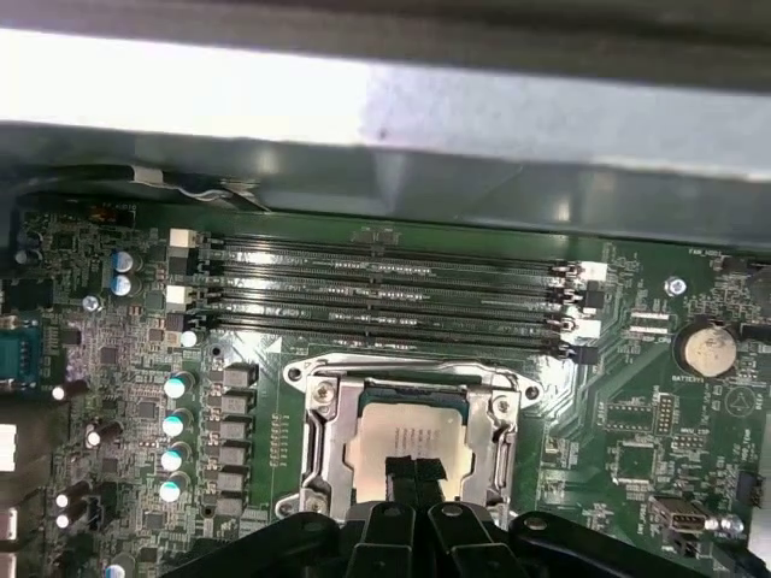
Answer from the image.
Measured from the camera, the metal-framed socket at <316, 422> is 18.8 cm away.
Measured from the camera, the cpu at <395, 435> is 18.5 cm away.
Measured from the camera, the coin battery at <705, 349> is 18.5 cm away.
The coin battery at <705, 349> is roughly 2.2 cm across.
